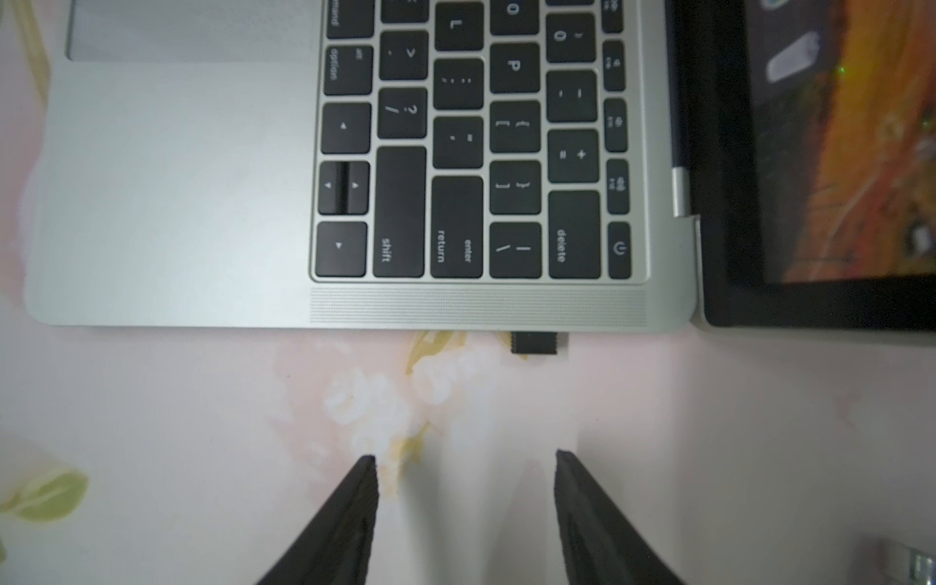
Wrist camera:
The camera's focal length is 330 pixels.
To have my jaws aim straight at the laptop seen at <521, 165>, which way in my camera view: up or down? Answer: up
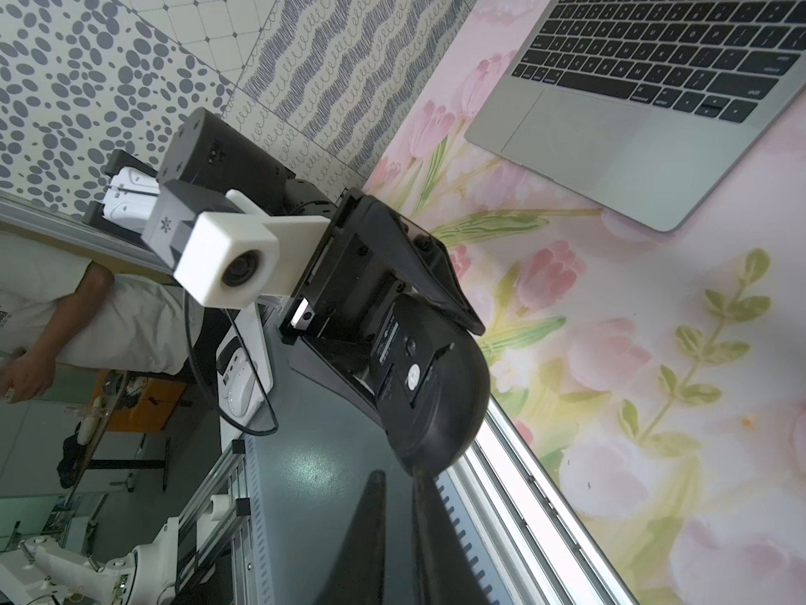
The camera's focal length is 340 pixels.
To have my jaws aim straight at the laptop seen at <637, 95>, which way in my camera view: up or down? Answer: up
